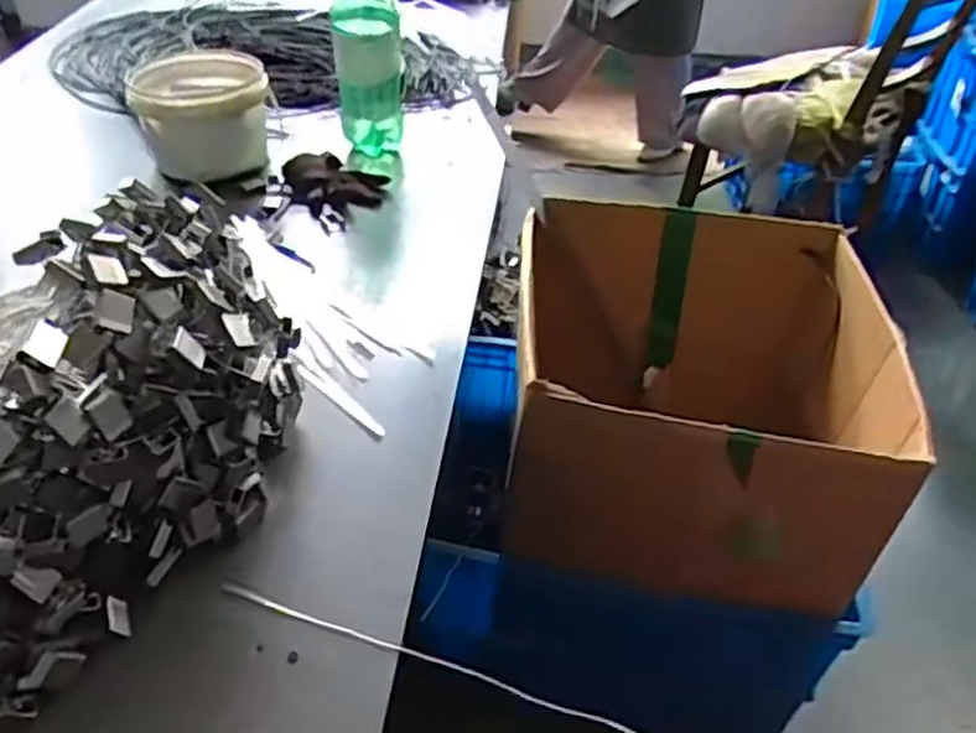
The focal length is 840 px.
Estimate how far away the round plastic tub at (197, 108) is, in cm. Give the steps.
Edges: (125, 95), (270, 95)
True span ≈ 23.3 cm
Span in pixels = 270 − 125 = 145 px
Distance from the camera = focal length × true span / span in pixels = 840 × 23.3 / 145 = 135.0 cm
